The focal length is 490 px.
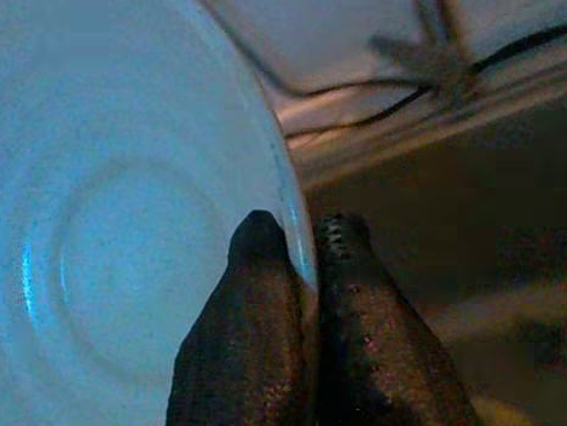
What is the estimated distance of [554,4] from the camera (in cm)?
40.9

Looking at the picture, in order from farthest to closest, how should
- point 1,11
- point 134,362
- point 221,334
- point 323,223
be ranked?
point 134,362
point 1,11
point 323,223
point 221,334

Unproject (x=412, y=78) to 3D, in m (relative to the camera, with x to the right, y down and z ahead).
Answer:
(0.115, -0.121, 0.431)

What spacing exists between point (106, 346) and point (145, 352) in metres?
0.016

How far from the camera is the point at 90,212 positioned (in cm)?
14.8

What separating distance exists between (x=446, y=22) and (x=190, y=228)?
1.094 ft

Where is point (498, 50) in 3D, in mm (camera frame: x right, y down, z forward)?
(189, -143, 426)

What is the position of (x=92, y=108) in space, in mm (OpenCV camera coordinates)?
(-55, -30, 136)

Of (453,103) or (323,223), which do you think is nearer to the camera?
(323,223)

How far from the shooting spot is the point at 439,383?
0.061 m

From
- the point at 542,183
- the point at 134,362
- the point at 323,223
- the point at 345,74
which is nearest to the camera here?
the point at 323,223

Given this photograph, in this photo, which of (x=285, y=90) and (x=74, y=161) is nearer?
(x=74, y=161)

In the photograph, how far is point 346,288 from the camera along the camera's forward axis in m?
0.071

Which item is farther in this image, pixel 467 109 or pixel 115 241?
pixel 467 109

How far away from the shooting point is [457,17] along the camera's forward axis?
42.9 centimetres

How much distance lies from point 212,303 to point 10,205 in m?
0.115

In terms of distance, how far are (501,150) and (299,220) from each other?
1.130 feet

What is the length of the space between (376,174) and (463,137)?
0.239 feet

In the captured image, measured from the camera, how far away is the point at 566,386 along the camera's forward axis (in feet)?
1.159

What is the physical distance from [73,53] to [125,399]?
0.333 ft

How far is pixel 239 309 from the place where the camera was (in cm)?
6.7

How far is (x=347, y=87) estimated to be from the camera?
17.51 inches

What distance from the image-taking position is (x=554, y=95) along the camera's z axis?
0.354 m
